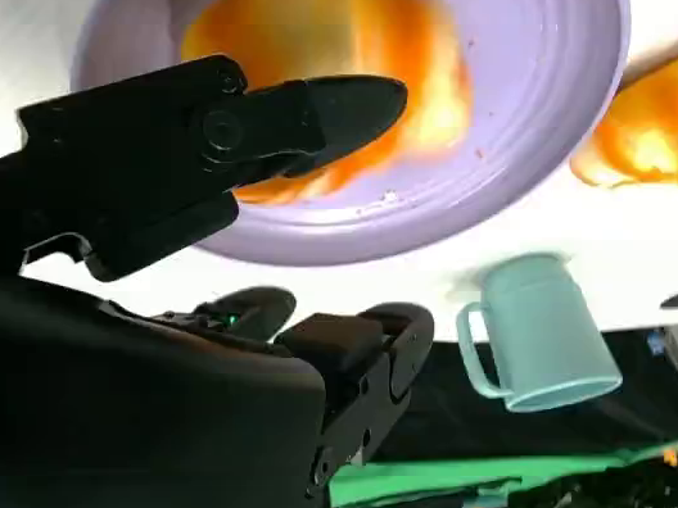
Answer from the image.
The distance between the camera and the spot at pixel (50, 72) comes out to 17 cm.
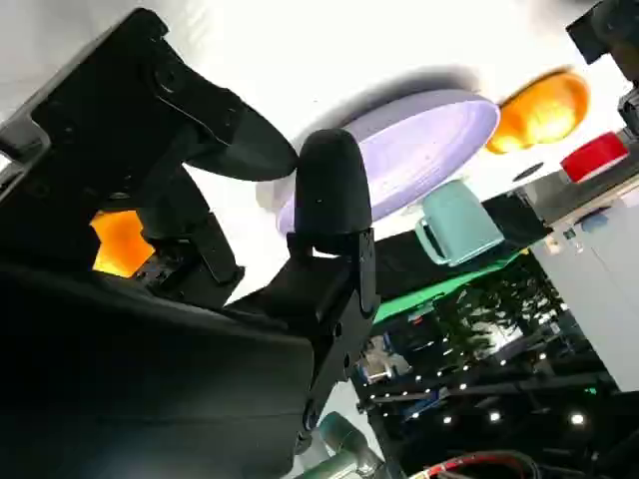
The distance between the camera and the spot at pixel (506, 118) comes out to 34 cm.
